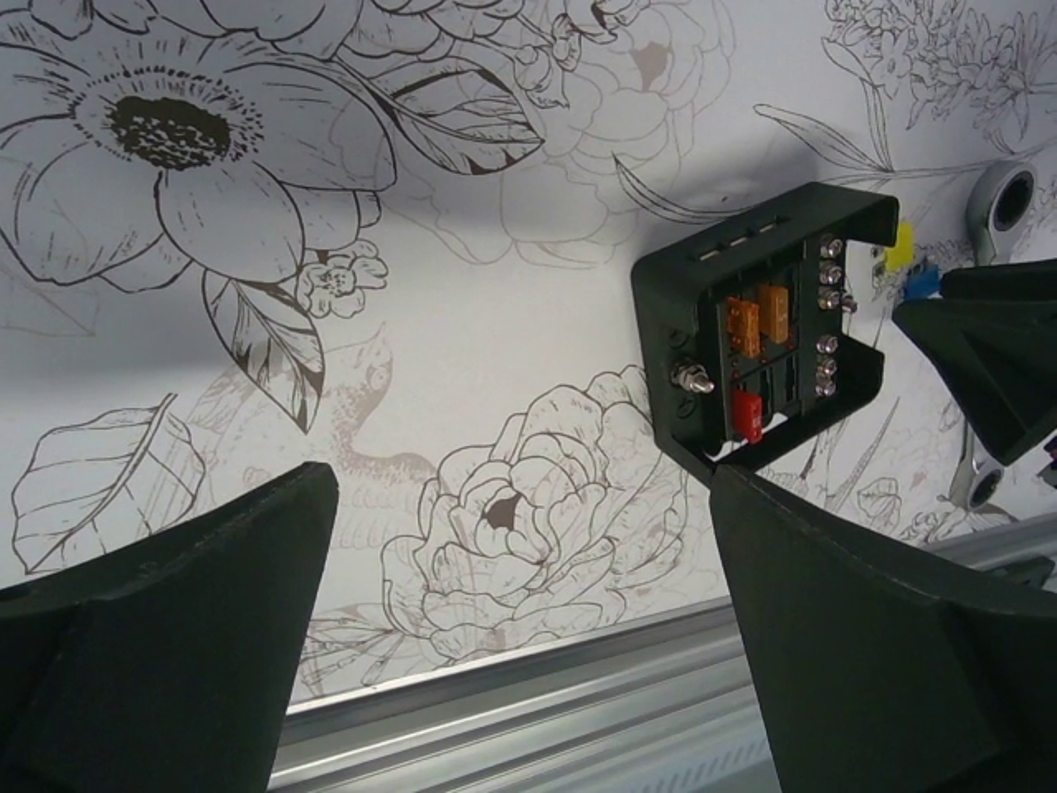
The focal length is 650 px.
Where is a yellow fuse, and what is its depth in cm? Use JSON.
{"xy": [772, 296], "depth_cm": 20.7}
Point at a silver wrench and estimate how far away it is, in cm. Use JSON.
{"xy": [1003, 194], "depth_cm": 29.1}
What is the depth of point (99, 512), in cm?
16.9
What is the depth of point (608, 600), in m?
0.289
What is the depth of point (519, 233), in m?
0.191
